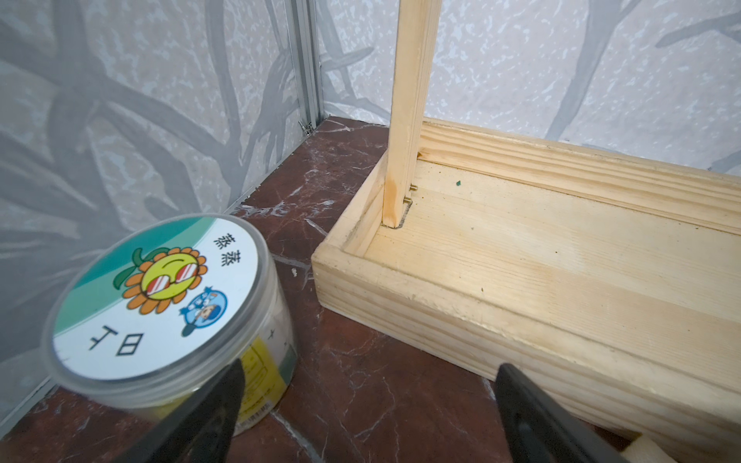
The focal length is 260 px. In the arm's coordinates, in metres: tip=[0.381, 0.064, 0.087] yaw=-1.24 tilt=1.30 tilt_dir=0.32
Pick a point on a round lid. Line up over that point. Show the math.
Round lid: at (137, 319)
Where the gripper would land: (366, 431)
Offset right in the image ≈ -0.089 m
Offset up in the image ≈ 0.016 m
Image right, in the arm's axes = (cos(yaw), sin(yaw)) = (cos(-1.24), sin(-1.24)) = (0.325, -0.946)
Image up, in the arm's axes = (-sin(yaw), cos(yaw)) = (0.946, 0.325)
Move = offset right × image right + offset up × image up = -0.089 × (0.325, -0.946) + 0.016 × (0.946, 0.325) = (-0.014, 0.089) m
New position = tip + move = (0.381, 0.064) + (-0.014, 0.089) = (0.367, 0.153) m
Length of the move = √((-0.014)² + 0.089²) = 0.090 m
Lined up already (within 0.02 m)? 0.090 ≥ 0.02, so no
